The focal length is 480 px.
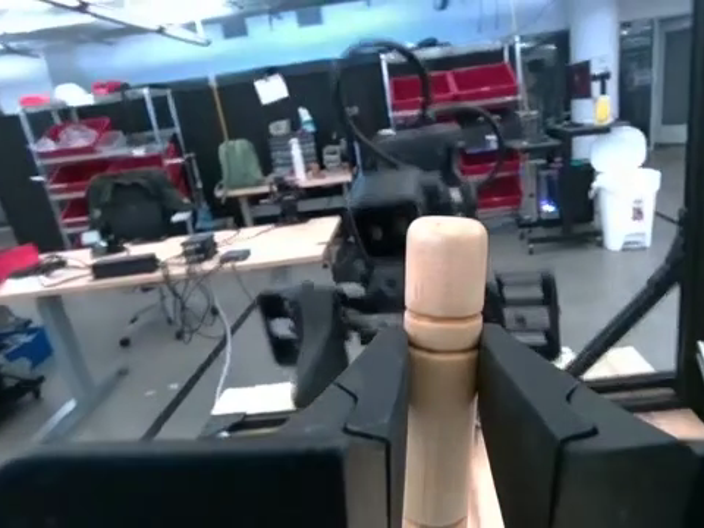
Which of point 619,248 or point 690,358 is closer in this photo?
point 690,358

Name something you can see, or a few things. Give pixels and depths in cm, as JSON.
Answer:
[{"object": "hand rake", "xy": [443, 338], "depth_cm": 9.5}]

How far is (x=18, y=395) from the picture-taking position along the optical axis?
276.6 centimetres

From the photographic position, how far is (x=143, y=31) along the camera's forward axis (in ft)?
15.93

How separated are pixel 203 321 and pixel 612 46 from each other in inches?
169.59

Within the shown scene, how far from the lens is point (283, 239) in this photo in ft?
7.53

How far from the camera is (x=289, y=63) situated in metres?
4.76

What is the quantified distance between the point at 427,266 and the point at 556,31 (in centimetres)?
537.1

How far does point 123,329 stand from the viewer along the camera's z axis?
11.804 ft

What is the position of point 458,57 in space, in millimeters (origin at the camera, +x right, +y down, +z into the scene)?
(992, -1915, 4334)

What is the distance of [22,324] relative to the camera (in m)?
3.29

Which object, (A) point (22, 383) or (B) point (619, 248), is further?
(B) point (619, 248)

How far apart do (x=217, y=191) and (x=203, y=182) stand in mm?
513

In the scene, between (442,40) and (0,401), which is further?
(442,40)

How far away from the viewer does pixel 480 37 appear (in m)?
4.58

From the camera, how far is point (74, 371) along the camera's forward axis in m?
2.64

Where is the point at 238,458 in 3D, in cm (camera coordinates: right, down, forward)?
(-0.8, 1.4, 3.6)

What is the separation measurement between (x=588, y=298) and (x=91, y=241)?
3112mm
